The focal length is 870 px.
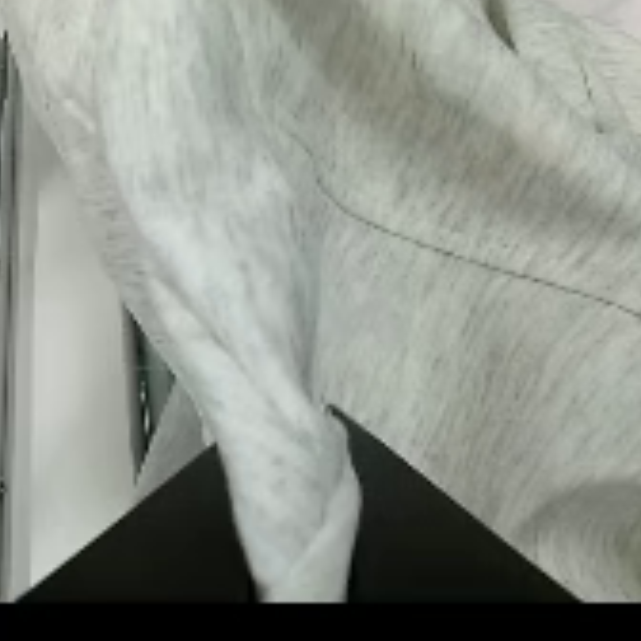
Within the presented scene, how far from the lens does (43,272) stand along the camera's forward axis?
2.030 feet

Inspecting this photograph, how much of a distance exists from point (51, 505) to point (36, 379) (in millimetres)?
100

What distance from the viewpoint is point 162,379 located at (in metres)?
0.52

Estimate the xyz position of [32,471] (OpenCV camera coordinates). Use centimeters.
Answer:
(-17.1, 9.0, 51.4)

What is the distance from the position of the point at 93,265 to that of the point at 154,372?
12.1 cm

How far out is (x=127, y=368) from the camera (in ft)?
1.75

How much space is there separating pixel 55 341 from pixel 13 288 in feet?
0.24

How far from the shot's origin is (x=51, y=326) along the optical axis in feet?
1.91

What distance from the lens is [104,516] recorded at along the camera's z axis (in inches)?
18.58

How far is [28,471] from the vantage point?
1.689 ft

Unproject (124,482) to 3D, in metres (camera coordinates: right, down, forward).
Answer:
(-0.109, 0.090, 0.481)

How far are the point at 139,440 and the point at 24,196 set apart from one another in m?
0.29

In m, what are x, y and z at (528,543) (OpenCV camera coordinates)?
(0.076, 0.081, 0.320)

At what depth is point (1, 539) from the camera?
0.49m

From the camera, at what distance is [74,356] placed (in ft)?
1.83

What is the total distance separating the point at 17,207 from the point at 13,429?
8.42 inches

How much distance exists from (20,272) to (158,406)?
0.20m

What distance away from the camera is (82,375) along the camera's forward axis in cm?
54.5
